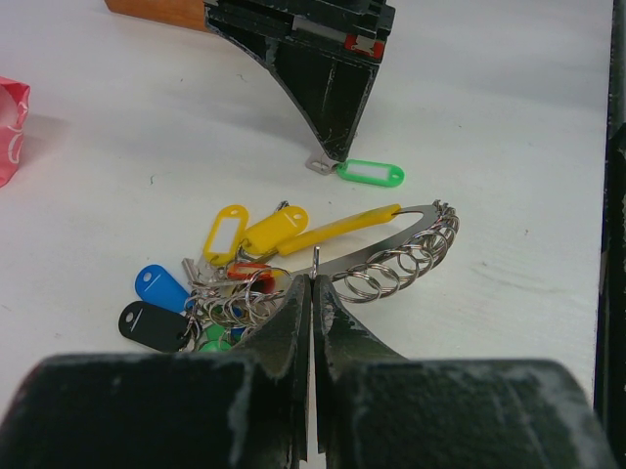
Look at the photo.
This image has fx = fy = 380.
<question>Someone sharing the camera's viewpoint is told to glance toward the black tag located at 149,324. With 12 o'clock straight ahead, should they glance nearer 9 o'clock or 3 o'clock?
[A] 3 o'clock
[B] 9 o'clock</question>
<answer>B</answer>
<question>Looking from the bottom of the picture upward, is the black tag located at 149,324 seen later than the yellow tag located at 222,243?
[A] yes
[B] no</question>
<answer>B</answer>
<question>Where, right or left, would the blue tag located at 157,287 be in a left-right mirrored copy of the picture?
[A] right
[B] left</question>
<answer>A</answer>
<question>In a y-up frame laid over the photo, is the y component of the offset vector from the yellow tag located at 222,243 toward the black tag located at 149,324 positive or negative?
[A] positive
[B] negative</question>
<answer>B</answer>
